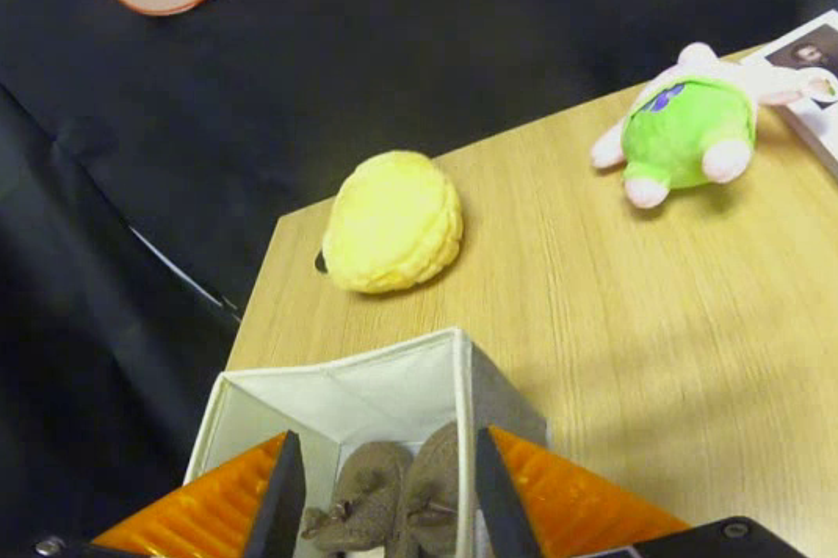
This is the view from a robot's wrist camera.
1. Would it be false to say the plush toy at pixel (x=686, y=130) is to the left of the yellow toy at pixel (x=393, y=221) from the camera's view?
Yes.
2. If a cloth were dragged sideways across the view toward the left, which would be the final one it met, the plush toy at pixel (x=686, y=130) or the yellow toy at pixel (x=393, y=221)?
The yellow toy.
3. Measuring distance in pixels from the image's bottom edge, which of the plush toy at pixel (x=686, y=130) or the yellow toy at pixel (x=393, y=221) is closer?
The yellow toy.
